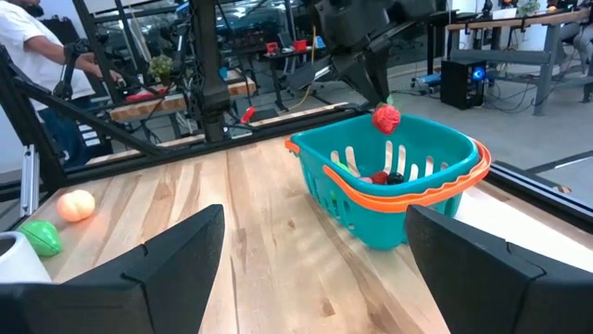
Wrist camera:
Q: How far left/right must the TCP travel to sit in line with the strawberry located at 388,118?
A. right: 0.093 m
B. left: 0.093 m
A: A.
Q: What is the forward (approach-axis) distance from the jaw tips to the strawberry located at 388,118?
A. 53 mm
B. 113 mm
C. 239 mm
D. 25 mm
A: C.
